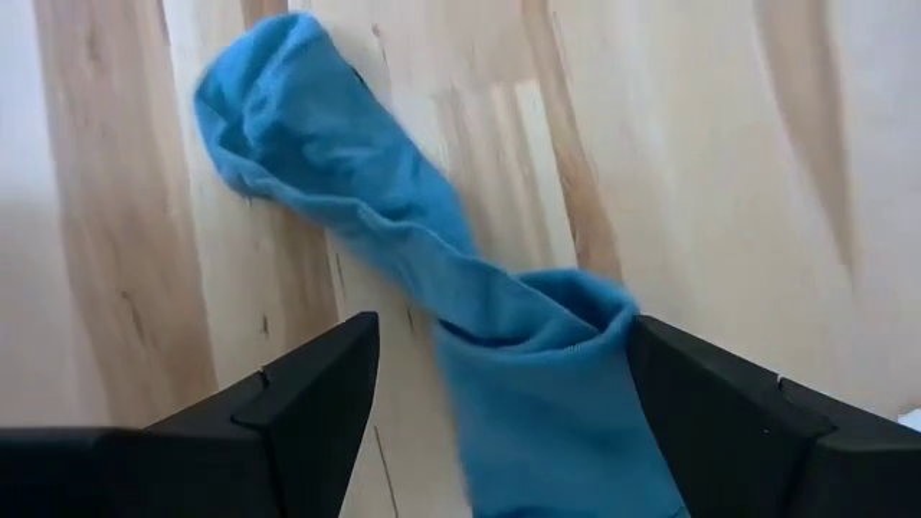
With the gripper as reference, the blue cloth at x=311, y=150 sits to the left.
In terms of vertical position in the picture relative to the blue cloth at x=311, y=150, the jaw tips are further down.
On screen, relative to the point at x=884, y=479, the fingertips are higher.
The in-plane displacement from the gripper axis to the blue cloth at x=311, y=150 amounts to 6.2 centimeters to the left and 3.8 centimeters up.
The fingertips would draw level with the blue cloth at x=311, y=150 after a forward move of 6.4 centimeters.
